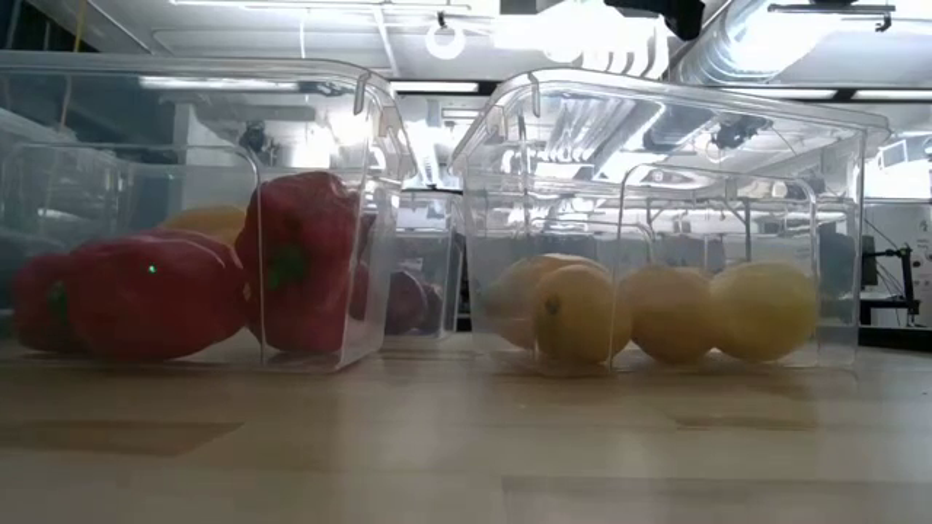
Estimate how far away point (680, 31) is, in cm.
50.3
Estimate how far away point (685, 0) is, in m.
0.50
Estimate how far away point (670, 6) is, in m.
0.48
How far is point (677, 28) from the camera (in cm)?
51.8
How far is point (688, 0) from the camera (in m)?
0.50
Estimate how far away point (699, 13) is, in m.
0.49
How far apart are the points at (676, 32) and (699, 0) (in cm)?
3.8
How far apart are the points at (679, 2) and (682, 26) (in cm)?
2.8
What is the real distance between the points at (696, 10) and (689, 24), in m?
0.01
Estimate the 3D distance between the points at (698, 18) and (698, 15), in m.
0.003
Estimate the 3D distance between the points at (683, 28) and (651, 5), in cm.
4.4
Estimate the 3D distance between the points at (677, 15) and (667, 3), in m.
0.02
